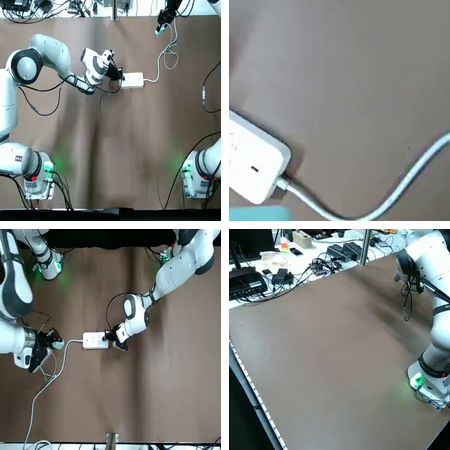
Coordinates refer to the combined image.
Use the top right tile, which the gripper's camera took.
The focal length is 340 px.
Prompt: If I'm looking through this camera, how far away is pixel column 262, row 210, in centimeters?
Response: about 15.0 cm

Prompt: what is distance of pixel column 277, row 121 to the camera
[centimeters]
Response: about 45.1 cm

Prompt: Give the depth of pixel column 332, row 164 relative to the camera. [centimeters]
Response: about 44.1 cm

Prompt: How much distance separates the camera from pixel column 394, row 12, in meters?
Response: about 0.402 m

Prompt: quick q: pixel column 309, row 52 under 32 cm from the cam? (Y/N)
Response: N

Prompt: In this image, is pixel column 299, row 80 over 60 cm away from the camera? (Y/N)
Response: N

